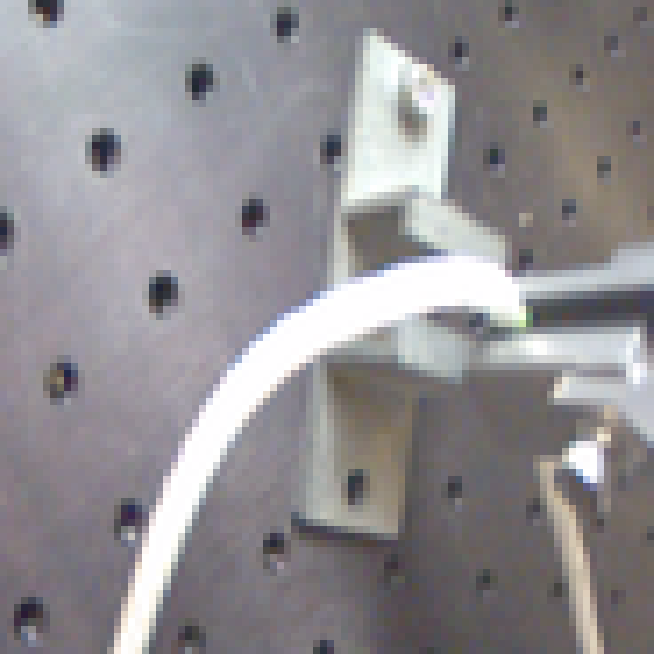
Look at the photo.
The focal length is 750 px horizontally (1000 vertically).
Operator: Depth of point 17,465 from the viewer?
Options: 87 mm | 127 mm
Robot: 127 mm
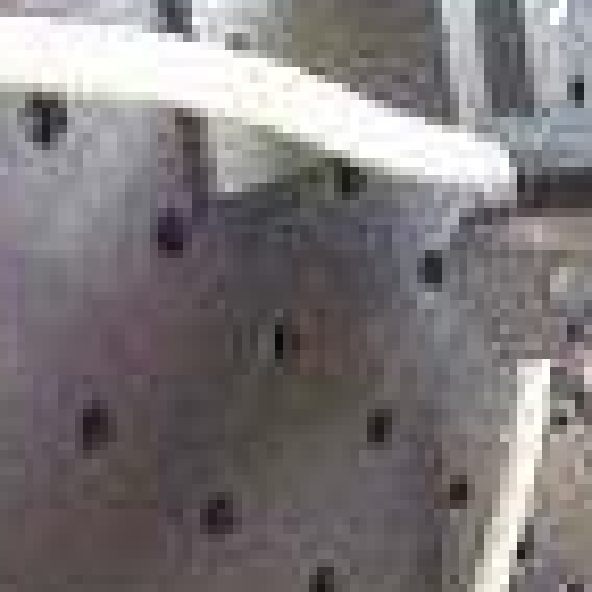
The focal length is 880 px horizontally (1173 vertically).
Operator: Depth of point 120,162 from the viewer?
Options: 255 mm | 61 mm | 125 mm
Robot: 125 mm
